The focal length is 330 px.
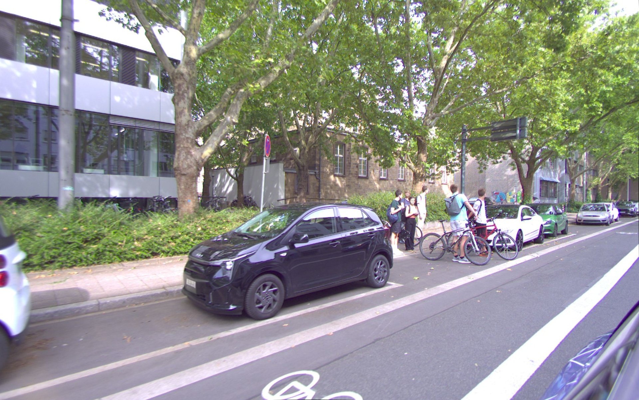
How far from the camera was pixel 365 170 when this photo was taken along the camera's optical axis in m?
35.8

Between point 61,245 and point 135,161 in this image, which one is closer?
point 61,245

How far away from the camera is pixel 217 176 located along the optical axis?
36.4 m

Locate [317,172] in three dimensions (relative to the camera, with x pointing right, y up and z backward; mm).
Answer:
(155, 2113, -30434)

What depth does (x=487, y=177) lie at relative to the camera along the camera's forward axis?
45.9 meters

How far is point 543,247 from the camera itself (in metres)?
10.5

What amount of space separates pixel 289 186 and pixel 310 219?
897 inches

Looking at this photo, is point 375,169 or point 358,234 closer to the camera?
point 358,234

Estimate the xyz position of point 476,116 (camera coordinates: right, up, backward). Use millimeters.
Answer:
(13212, 6282, -27127)

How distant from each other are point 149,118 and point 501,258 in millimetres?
18453

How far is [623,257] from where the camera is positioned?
339 inches

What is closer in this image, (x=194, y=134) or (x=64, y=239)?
(x=64, y=239)

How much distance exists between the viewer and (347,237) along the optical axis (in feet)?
17.1

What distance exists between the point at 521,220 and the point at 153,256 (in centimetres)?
1061

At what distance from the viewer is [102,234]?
6.68 meters

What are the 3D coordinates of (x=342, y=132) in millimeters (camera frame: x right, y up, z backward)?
(2741, 6086, -32863)

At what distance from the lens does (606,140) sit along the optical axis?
29482mm

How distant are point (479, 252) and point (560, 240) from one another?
6477 mm

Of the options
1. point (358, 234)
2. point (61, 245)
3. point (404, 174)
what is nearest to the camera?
point (358, 234)

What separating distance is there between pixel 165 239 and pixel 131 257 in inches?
29.8

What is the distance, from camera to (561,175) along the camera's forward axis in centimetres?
4694

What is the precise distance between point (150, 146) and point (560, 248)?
20301mm

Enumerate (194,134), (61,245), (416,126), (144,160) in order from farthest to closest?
1. (144,160)
2. (416,126)
3. (194,134)
4. (61,245)
